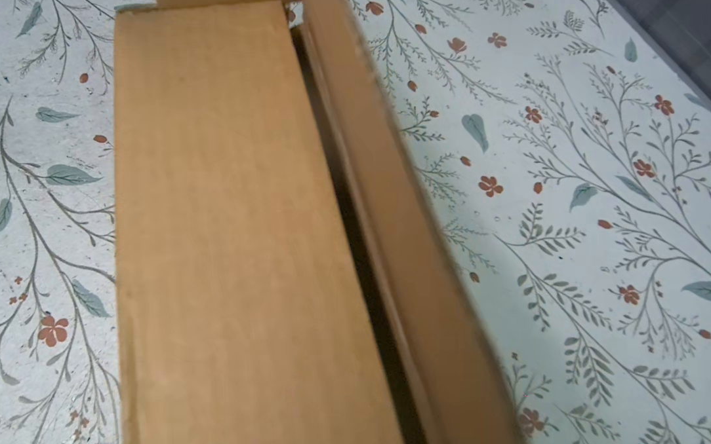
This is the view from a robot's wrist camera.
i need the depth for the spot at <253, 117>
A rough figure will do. About 0.11 meters
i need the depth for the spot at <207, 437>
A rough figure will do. About 0.07 meters
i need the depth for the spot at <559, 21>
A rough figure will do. About 0.43 meters
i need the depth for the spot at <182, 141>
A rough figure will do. About 0.10 meters
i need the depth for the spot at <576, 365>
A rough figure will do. About 0.29 meters
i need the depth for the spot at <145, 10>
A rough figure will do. About 0.12 meters
